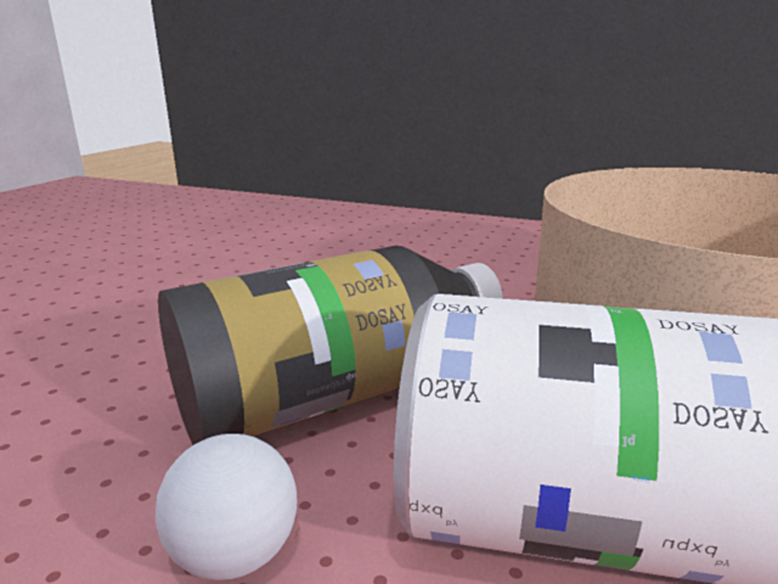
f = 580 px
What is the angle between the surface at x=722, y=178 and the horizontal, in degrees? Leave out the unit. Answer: 90
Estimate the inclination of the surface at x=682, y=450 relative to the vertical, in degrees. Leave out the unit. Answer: 30
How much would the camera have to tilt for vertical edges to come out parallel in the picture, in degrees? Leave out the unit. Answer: 23
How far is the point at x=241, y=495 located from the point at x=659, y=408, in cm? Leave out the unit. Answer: 10.8
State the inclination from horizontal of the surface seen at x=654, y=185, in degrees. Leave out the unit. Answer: 90
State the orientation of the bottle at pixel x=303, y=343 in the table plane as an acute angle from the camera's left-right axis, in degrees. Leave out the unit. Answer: 31
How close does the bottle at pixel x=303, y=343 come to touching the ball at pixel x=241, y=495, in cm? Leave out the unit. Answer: 1.5
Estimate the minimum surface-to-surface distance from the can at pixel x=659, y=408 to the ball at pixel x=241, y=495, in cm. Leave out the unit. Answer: 3.0
